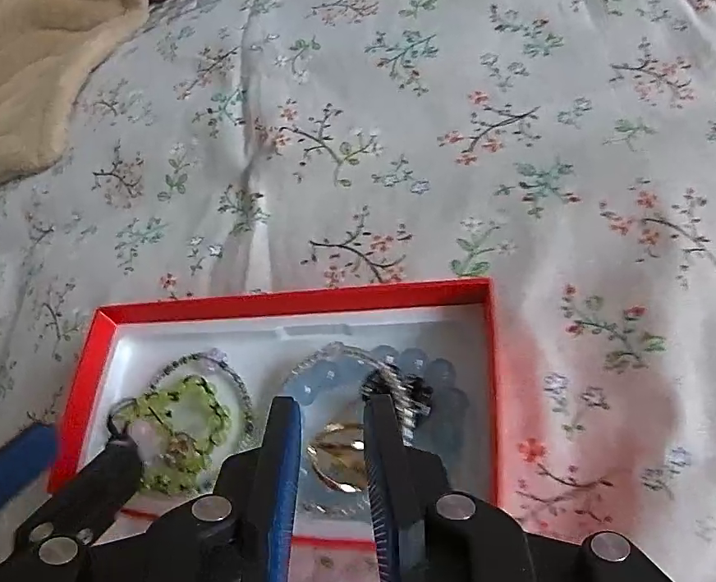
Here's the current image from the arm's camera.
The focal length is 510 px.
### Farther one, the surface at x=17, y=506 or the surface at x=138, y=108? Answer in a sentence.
The surface at x=138, y=108 is further.

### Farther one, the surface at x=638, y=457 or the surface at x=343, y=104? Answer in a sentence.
The surface at x=343, y=104 is further.

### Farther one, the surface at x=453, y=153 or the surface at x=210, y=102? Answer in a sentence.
The surface at x=210, y=102 is further.

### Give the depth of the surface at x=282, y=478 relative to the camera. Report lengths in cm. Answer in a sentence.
The camera is 9.0 centimetres from the surface at x=282, y=478.

